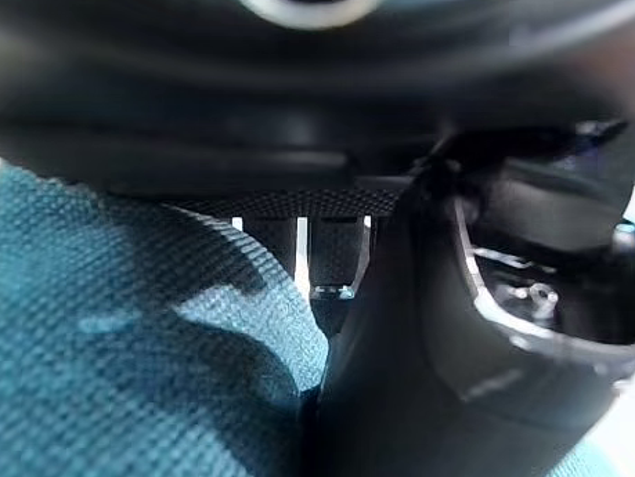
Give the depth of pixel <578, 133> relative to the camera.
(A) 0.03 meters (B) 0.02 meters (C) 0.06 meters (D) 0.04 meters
(C)
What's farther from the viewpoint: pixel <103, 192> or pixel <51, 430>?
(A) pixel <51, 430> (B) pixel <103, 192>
(B)
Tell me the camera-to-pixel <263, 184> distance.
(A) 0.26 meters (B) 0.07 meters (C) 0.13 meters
(B)
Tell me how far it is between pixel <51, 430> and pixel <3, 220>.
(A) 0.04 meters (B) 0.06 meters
(A)
